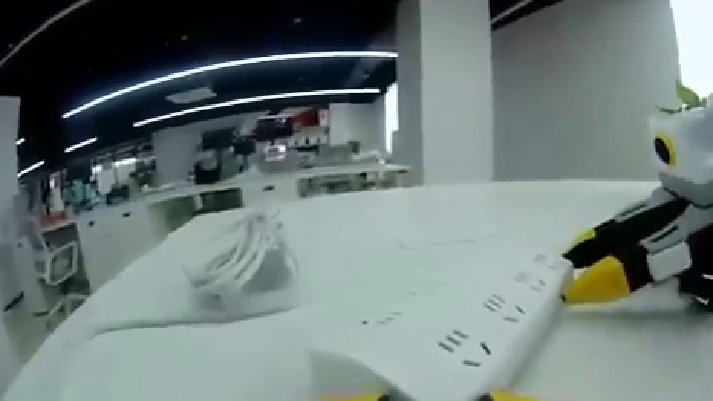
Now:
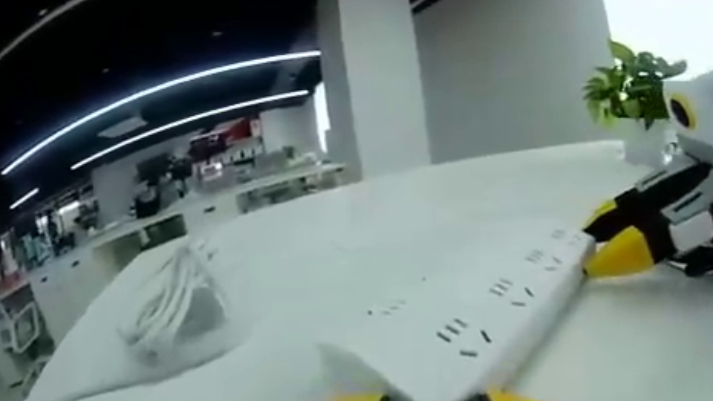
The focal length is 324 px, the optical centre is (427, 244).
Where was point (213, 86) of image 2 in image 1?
[287, 71]
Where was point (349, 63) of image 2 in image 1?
[425, 69]
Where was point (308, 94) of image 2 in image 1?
[379, 92]
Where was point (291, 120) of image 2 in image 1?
[360, 115]
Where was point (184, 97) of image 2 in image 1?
[256, 76]
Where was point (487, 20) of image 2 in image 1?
[562, 45]
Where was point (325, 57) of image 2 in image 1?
[401, 59]
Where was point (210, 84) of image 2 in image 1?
[284, 69]
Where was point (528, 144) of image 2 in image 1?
[589, 174]
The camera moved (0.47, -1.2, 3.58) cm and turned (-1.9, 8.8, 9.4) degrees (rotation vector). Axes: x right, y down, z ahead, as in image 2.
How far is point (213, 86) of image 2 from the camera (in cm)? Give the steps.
Same point in image 1: (287, 71)
Lens distortion: too large to triangulate
Depth ~ 370.2 cm
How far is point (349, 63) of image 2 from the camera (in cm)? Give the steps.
Same point in image 1: (425, 69)
Lens distortion: too large to triangulate
Depth ~ 240.9 cm
